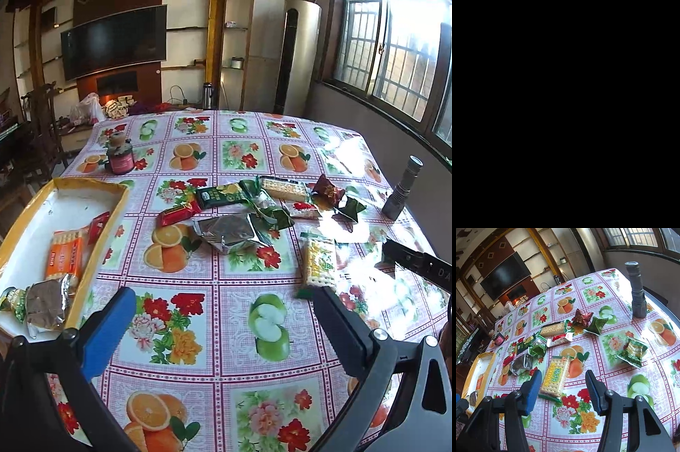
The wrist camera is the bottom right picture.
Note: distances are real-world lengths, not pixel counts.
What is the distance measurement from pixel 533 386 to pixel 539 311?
41.4 cm

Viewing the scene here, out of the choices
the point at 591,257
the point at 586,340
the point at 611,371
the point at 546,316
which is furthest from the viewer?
the point at 591,257

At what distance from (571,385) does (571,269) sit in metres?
2.240

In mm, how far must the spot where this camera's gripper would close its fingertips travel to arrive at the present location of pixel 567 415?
105

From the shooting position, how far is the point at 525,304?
56.3 centimetres

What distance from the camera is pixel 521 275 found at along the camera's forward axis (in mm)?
1832

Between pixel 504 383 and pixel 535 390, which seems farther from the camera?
pixel 504 383

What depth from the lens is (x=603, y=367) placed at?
0.205 metres

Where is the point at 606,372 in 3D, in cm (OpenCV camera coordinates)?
(7.8, 6.4, 19.4)

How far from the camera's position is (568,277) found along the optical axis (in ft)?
6.540

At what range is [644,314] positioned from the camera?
0.764 feet

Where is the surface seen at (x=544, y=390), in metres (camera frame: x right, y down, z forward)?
(-0.049, 0.105, 0.201)

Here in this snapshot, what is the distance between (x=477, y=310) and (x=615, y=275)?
3.394 metres

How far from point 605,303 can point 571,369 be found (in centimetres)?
24.0

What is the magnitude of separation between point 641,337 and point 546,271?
2378mm

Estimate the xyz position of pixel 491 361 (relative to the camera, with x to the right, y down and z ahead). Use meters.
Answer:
(-0.313, 0.086, 0.350)

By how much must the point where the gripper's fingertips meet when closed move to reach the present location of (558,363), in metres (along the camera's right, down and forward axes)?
(-0.016, 0.011, 0.105)

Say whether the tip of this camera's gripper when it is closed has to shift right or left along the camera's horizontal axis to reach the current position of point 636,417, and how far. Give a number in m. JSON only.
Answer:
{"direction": "right", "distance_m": 0.053}

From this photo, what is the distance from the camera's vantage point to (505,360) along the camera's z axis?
0.335 meters

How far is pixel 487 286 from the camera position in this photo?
1.802 m

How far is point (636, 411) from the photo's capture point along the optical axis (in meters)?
0.051

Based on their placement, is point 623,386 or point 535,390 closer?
point 535,390

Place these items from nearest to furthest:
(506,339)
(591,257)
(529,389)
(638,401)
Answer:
(638,401) < (529,389) < (506,339) < (591,257)

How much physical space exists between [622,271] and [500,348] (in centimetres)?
182.8

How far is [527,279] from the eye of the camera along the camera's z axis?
6.529ft

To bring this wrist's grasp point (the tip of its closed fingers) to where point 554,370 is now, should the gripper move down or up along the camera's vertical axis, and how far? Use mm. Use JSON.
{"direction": "down", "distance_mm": 24}

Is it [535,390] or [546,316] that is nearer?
[535,390]
